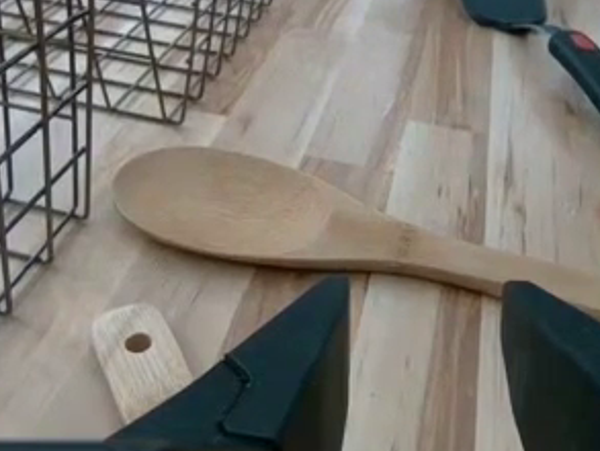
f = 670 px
[request] Looking at this photo, what's the depth of the surface at x=408, y=292? No need to be exact.
[reply] About 11 inches
[request] Range to the surface at x=377, y=263? No need to be exact.
[reply] About 11 inches
[request] I'd like the distance from the camera to the surface at x=72, y=425. No need to be exact.
[reply] About 9 inches
